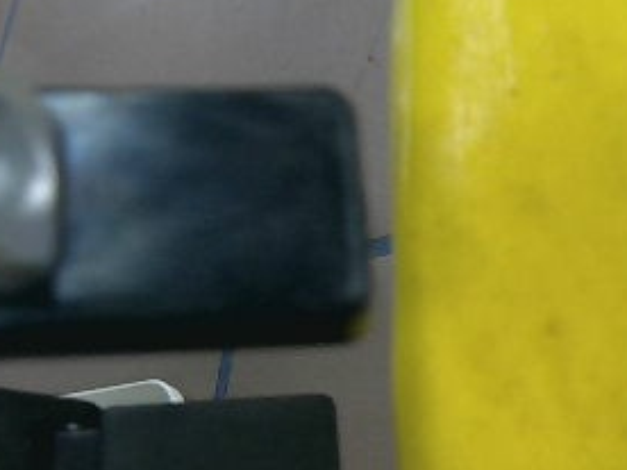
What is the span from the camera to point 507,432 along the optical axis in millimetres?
95

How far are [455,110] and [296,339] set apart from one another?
29mm

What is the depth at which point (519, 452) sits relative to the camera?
9.4 cm

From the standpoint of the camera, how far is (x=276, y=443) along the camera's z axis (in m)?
0.170

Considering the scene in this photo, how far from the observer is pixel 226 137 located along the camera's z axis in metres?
0.094

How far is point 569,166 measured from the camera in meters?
0.100

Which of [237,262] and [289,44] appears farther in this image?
[289,44]

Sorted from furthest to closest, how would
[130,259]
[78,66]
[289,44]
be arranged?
[78,66]
[289,44]
[130,259]

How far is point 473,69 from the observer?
10.4cm

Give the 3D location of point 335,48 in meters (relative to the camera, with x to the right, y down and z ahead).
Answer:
(0.013, -0.099, 0.581)

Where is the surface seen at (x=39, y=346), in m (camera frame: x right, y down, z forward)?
(-0.022, 0.009, 0.091)

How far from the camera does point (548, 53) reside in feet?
0.339

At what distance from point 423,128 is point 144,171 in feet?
0.095

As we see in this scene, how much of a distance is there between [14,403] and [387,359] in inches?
12.19

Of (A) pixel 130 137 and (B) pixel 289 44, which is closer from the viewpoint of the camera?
(A) pixel 130 137

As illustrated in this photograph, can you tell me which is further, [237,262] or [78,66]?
[78,66]

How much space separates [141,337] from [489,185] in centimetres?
3.5

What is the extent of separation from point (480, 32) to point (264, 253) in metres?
0.033

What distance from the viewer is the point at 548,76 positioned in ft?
0.336

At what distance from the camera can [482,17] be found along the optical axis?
0.106 m

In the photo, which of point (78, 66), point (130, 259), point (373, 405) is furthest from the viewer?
point (78, 66)

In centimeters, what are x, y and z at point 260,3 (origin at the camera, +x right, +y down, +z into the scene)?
(-3.0, -13.8, 65.9)

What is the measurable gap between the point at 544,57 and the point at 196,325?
1.69 inches
